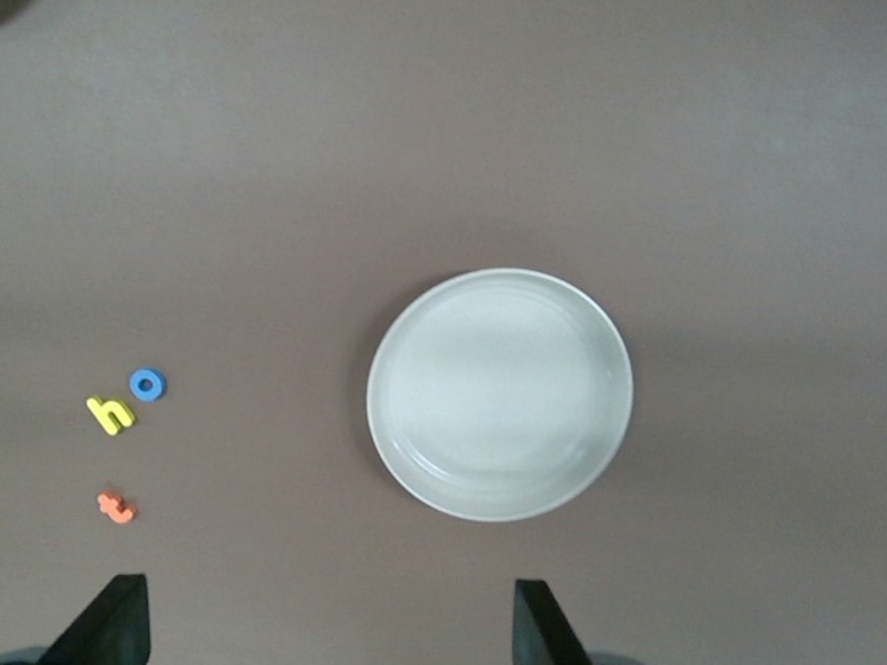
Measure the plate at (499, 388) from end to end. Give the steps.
Actual size ≈ 19.8 cm
Edges: (367, 395), (631, 395)
Size in the image = 631 − 367 = 264 px
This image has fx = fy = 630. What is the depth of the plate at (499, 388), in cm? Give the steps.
Depth = focal length × actual size / size in the image = 630 × 19.8 / 264 = 47.2 cm
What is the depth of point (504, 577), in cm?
53.5
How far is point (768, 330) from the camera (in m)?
0.477
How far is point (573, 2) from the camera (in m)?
0.419
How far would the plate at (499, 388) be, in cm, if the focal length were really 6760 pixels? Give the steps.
Depth = focal length × actual size / size in the image = 6760 × 19.8 / 264 = 507.0 cm
